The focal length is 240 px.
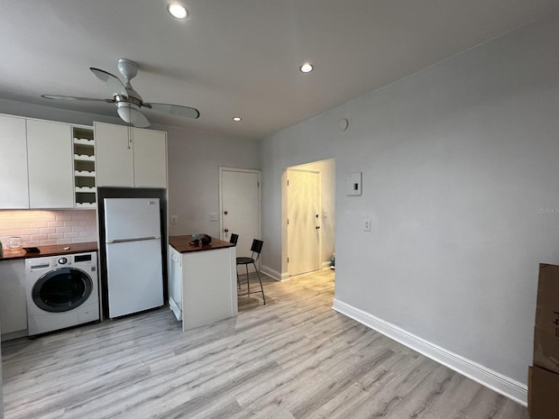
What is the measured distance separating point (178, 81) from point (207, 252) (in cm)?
180

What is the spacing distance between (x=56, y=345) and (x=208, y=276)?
158 centimetres

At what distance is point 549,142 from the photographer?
5.22 feet

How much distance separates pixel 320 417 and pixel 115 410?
1.41 metres

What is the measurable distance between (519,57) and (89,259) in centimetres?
430

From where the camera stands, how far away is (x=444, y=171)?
210 centimetres

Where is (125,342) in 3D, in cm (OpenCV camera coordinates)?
(-156, 135, 249)

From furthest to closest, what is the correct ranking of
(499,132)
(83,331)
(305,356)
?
(83,331), (305,356), (499,132)

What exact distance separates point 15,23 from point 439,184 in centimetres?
332

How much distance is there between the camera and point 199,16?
1.57 meters

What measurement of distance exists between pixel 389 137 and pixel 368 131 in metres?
0.29

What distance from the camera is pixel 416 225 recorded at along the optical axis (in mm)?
2299

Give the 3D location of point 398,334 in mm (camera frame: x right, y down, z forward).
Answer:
(1202, 1270, 2468)

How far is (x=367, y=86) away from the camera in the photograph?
8.29 ft

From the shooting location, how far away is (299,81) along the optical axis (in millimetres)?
2406

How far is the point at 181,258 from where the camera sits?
2.67 meters

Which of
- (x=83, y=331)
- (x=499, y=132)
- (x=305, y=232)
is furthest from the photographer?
(x=305, y=232)

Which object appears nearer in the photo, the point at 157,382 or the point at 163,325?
the point at 157,382

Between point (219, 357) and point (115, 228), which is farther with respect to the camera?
point (115, 228)

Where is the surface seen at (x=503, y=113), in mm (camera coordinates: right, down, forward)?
(1633, -705, 1770)

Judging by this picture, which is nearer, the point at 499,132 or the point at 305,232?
the point at 499,132

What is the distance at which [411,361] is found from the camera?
2.16m

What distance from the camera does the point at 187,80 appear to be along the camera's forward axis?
2361 mm
